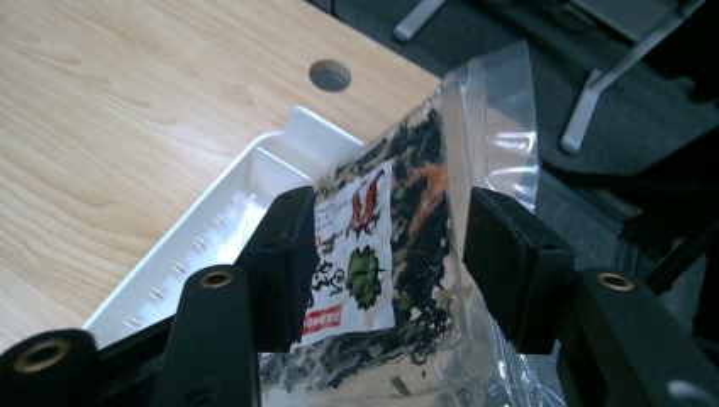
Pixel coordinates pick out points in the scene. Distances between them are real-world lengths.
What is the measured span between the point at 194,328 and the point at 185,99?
37.4 cm

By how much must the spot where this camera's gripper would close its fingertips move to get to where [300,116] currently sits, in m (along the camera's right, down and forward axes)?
(-0.054, -0.075, 0.178)

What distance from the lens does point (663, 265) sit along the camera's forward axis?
1024 millimetres

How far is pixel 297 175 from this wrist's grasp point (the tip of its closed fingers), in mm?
203

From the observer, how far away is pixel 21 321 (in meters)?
0.271

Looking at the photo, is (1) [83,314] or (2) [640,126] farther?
(2) [640,126]

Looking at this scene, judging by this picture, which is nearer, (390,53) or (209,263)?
(209,263)

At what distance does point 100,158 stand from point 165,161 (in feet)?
0.177

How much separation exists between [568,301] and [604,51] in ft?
6.335

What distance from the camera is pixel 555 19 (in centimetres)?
158.8

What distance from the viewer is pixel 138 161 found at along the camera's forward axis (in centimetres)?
33.8

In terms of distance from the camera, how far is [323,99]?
1.349 ft

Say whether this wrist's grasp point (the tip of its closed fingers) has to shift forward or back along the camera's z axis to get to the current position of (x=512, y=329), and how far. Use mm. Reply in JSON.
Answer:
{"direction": "back", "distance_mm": 35}

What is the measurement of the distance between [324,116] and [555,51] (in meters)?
1.480

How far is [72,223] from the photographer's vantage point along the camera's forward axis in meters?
0.305

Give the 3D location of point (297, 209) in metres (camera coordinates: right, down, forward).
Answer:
(-0.015, 0.002, 0.090)

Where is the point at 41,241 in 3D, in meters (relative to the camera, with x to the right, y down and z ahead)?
(-0.256, 0.031, 0.295)

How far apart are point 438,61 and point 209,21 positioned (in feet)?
3.482

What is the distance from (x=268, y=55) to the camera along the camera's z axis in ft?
1.380

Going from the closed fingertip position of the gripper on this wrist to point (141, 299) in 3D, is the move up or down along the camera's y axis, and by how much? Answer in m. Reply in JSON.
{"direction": "down", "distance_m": 0.065}

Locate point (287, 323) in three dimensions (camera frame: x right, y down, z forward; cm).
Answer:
(-1.5, 2.5, 7.7)

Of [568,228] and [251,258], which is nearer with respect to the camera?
[251,258]

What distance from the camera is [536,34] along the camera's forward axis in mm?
1517

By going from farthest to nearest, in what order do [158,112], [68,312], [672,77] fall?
[672,77], [158,112], [68,312]

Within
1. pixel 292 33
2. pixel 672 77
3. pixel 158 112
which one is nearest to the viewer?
pixel 158 112

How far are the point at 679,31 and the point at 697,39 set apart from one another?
7.4cm

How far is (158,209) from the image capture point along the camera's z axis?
1.066ft
